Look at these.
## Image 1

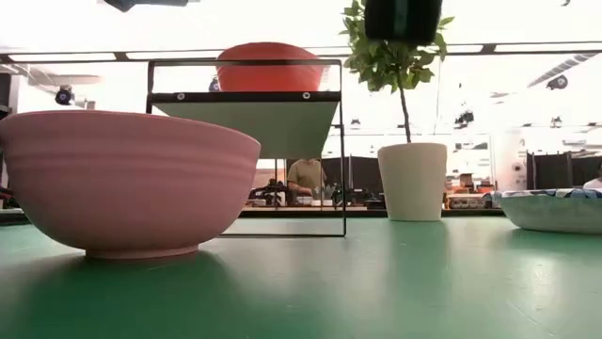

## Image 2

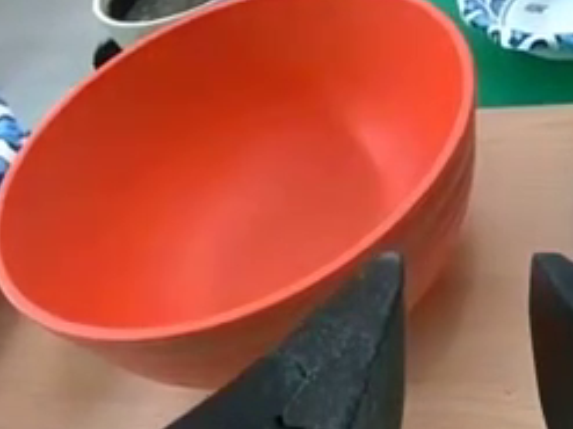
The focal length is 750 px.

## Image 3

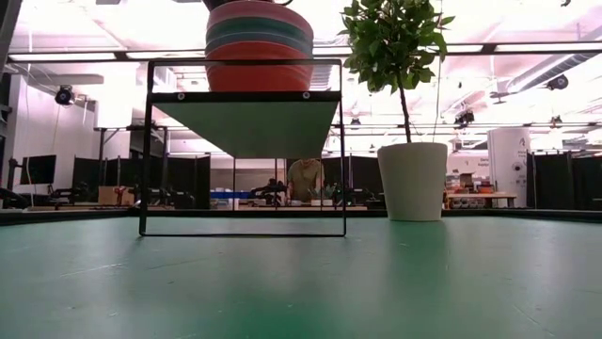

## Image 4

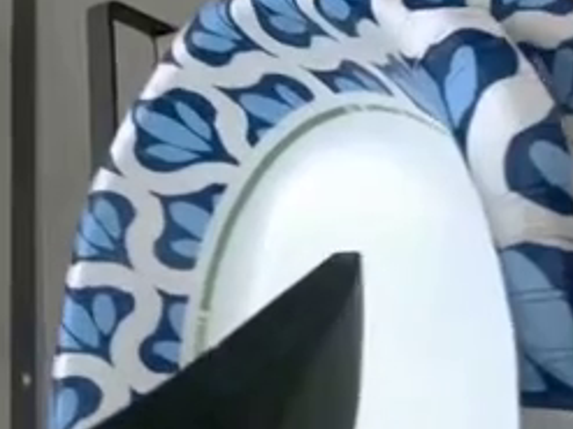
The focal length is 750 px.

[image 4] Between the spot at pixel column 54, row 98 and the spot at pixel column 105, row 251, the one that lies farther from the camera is the spot at pixel column 54, row 98.
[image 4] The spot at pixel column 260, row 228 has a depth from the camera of 0.224 meters.
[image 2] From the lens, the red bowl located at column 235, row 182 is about 0.292 meters away.
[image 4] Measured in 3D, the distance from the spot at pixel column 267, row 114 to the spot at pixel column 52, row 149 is 1.570 meters.
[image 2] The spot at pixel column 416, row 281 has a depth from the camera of 0.197 meters.
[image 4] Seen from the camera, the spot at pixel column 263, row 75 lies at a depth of 0.206 meters.
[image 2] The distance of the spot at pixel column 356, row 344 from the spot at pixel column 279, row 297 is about 0.099 meters.
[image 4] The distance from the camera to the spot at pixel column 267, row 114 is 0.213 meters.
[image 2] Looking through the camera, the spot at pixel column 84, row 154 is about 0.269 meters away.
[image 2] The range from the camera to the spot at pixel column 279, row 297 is 0.176 meters.
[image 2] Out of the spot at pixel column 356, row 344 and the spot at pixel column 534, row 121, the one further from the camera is the spot at pixel column 534, row 121.
